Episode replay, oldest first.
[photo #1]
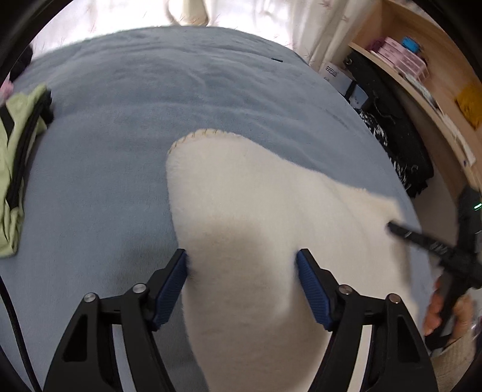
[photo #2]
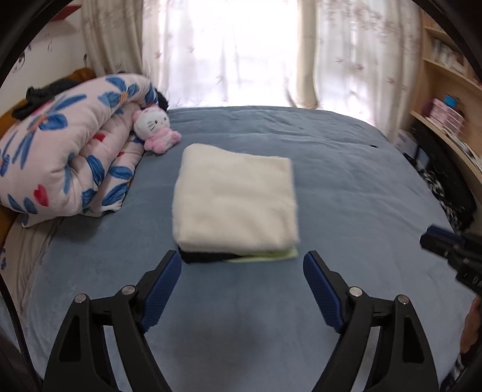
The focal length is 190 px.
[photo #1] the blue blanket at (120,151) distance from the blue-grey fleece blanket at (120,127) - 51 mm
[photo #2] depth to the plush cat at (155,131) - 655 mm
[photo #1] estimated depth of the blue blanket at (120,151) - 200 mm
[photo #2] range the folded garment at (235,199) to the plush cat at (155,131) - 490 mm
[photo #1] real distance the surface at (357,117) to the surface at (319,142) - 343 mm
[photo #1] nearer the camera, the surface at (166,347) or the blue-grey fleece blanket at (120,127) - the surface at (166,347)
